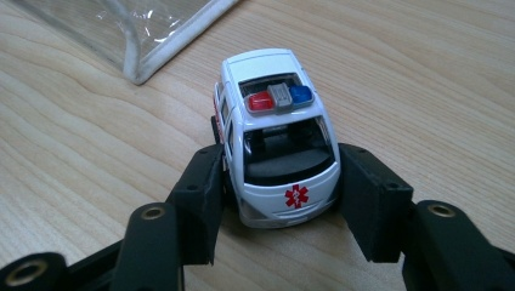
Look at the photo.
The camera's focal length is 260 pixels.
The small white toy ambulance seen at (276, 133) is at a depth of 0.086 metres.
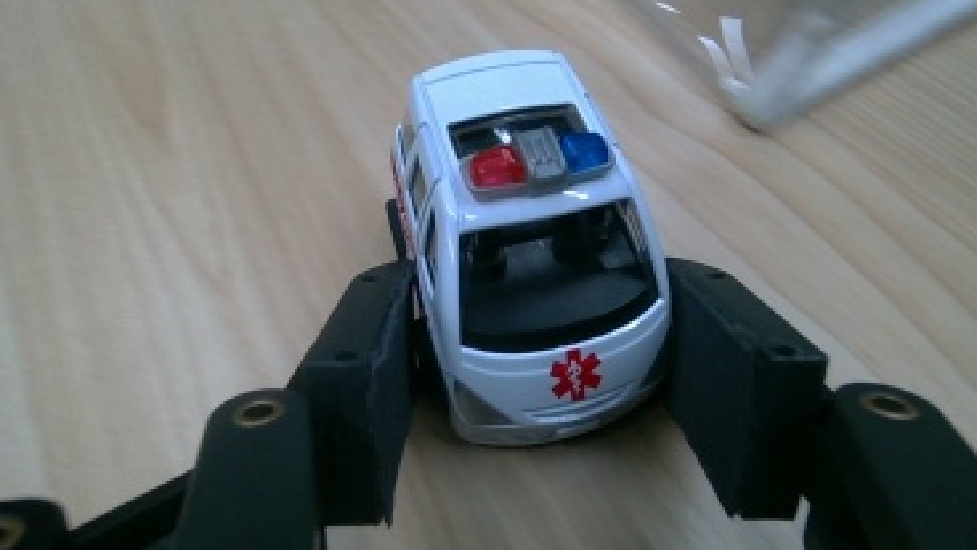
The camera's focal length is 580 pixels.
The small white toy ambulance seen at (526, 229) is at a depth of 0.083 metres.
